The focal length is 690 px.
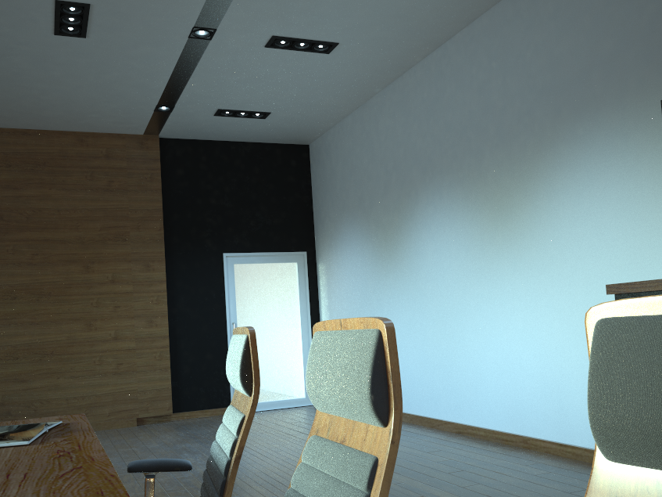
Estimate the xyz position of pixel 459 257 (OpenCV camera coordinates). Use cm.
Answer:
(120, 9, 649)

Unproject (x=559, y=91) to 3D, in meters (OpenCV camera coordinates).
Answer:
(1.71, -1.17, 5.21)

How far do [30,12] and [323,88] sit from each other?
313 cm

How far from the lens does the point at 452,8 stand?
596cm

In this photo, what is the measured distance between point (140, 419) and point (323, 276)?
10.0 ft

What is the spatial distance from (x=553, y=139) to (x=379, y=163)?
2965 mm

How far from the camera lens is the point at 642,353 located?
0.82 meters

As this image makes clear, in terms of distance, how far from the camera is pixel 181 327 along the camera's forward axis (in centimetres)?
908

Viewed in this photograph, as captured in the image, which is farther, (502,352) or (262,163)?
(262,163)

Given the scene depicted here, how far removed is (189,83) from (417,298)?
328cm

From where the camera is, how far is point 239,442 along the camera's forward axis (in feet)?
6.45

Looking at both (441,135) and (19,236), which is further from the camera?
(19,236)

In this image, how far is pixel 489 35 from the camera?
19.8 ft

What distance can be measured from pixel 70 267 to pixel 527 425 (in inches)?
228

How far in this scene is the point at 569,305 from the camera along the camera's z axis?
16.8ft

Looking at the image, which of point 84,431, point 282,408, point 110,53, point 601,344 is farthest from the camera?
point 282,408

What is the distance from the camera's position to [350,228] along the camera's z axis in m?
8.79

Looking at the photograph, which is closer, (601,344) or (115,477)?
(601,344)

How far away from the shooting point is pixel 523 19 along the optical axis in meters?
5.60

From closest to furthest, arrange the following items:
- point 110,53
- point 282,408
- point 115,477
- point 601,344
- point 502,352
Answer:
1. point 601,344
2. point 115,477
3. point 502,352
4. point 110,53
5. point 282,408

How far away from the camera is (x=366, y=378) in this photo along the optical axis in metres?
1.28

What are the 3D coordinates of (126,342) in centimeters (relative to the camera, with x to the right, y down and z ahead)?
(-257, 118, 869)

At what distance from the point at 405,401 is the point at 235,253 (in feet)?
10.8
